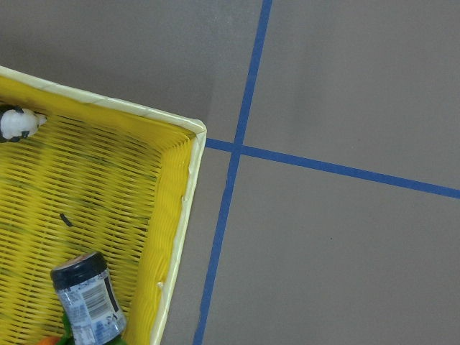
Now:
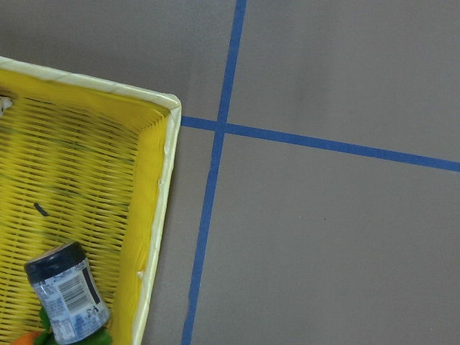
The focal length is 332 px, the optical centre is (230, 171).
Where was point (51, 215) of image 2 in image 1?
[75, 226]
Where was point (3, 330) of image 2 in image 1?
[22, 334]
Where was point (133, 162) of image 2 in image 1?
[155, 178]
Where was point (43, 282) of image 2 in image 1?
[68, 289]
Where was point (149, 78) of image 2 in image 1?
[172, 101]
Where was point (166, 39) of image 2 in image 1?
[190, 66]
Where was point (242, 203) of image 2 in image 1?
[254, 220]
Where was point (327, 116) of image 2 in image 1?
[336, 142]
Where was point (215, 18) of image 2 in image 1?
[236, 48]
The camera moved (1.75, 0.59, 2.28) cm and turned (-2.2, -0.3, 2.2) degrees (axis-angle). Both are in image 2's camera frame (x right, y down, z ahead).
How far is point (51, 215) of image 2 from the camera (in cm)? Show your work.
Same point in image 1: (75, 226)
Lens distortion: small
Without the rotation = (75, 226) rotated by (2.2, 0.3, -2.2) degrees = (80, 219)
Disparity in x = 80 − 51 = 29 px
Pixels from centre = 80 − 230 = -150 px
Depth = (focal length × move right − pixels from centre × move ahead) / disparity = (332 × 1.75 − (-150) × 2.28) / 29 = (581 − (-342)) / 29 = 923 / 29 = 31.8 cm
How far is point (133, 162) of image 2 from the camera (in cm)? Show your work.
Same point in image 1: (155, 178)
Lens distortion: small
Without the rotation = (155, 178) rotated by (2.2, 0.3, -2.2) degrees = (157, 168)
Disparity in x = 157 − 133 = 24 px
Pixels from centre = 157 − 230 = -73 px
Depth = (focal length × move right − pixels from centre × move ahead) / disparity = (332 × 1.75 − (-73) × 2.28) / 24 = (581 − (-166.44)) / 24 = 747.44 / 24 = 31.1 cm
